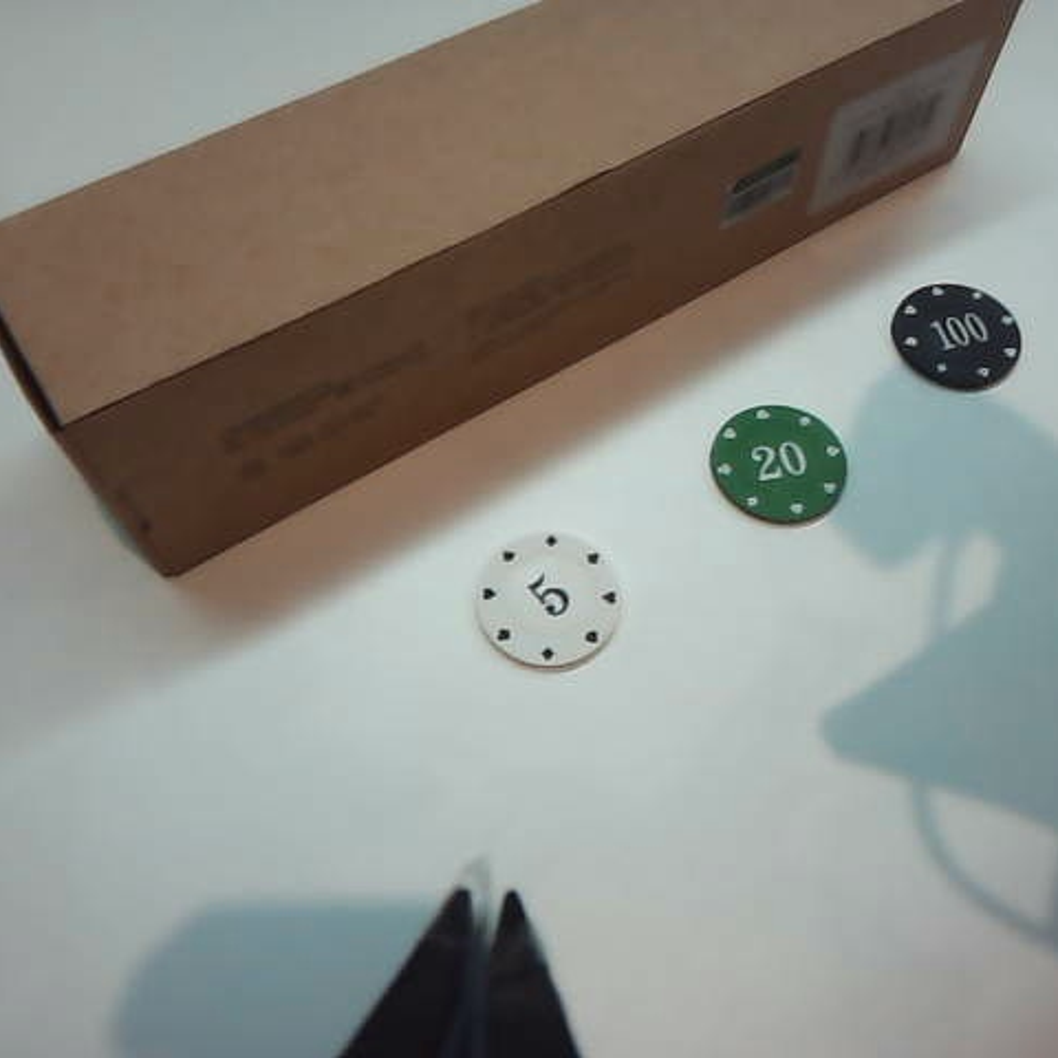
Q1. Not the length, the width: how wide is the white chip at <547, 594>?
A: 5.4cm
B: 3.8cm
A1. B

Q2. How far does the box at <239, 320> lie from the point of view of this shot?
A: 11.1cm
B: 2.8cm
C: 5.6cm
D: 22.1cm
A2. D

